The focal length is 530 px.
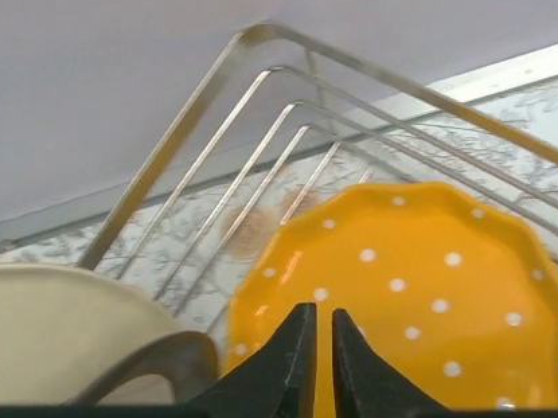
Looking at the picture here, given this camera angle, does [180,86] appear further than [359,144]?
No

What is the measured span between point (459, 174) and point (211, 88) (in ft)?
0.520

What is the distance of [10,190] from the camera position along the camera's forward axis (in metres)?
0.420

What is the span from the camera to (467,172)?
0.325m

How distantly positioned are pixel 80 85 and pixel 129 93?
28 mm

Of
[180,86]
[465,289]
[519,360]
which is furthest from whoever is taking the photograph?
[180,86]

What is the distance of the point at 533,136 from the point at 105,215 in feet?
1.024

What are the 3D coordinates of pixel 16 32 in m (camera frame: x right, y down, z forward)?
(-0.126, -0.084, 0.272)

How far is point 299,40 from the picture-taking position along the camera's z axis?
30.5 centimetres

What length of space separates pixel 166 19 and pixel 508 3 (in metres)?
0.192

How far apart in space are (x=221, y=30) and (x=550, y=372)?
247 mm

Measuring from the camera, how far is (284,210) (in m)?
0.364

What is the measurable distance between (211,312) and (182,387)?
10.6cm

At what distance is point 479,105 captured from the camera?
335 millimetres

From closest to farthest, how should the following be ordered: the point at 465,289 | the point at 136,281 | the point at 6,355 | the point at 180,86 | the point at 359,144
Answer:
the point at 6,355
the point at 465,289
the point at 180,86
the point at 359,144
the point at 136,281

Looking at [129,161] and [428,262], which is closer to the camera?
[428,262]

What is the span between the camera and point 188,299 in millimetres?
374

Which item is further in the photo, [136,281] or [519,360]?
[136,281]

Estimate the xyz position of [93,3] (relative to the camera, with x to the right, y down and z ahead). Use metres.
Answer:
(-0.086, -0.096, 0.262)

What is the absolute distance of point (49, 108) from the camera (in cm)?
33.2

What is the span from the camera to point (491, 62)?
0.344 metres

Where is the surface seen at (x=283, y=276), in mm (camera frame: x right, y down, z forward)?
(3, 41, 319)

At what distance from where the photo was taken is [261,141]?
0.385m
